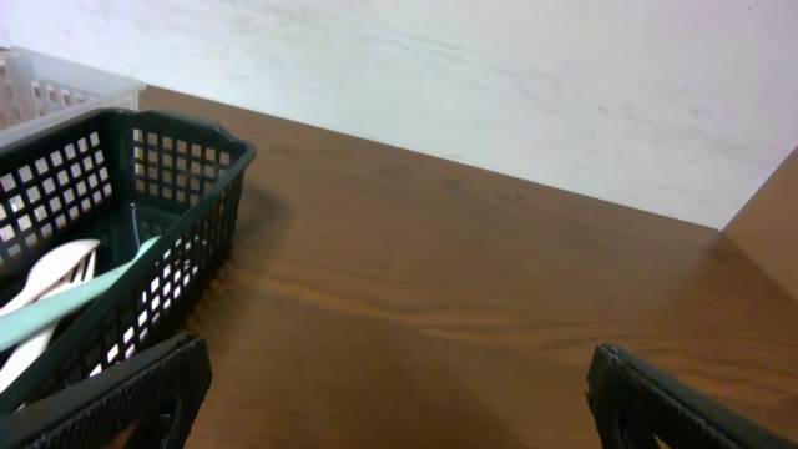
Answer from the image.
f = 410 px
**What distance is the black container seen at (126, 176) from the camera at, in centimetres?**
33.7

**how far the white basket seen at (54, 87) from gripper fingers
[centimetres]**
43.2

**Measure the sideways offset of the black container seen at (126, 176) from the jaws. [centimetres] Positive means left.**
22.8

